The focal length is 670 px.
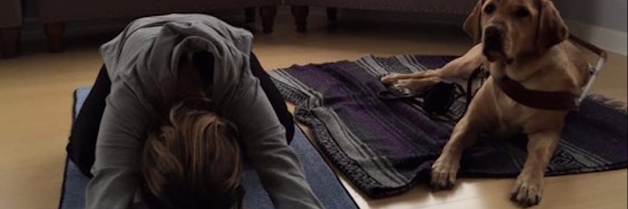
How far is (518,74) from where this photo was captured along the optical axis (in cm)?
184

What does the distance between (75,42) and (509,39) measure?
7.46ft

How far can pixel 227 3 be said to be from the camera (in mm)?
3305

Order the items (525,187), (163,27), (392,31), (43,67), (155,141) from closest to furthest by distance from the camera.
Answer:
(155,141), (163,27), (525,187), (43,67), (392,31)

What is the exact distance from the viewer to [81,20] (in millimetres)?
3373

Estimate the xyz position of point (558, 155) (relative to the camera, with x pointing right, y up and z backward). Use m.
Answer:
(0.69, -0.14, -1.89)

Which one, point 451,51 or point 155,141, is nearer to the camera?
point 155,141

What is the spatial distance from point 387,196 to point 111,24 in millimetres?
2294

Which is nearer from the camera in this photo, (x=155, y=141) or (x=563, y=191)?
(x=155, y=141)

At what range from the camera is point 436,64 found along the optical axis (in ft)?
9.18

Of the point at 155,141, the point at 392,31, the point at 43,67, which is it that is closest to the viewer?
the point at 155,141

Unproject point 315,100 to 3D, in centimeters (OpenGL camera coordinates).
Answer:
(1, 1, -232)

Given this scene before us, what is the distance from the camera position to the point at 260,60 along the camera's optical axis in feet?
9.70

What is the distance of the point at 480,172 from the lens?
1.79 meters

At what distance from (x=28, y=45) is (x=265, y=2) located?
1167 mm

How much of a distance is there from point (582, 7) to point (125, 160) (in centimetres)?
172

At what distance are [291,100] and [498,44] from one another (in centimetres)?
83

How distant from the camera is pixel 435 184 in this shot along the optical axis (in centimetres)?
171

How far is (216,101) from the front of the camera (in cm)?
119

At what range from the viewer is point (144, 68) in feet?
3.87

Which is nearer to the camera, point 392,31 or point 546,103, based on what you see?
point 546,103

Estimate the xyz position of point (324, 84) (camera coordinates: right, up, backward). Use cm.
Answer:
(4, 8, -250)

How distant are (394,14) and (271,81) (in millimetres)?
2031
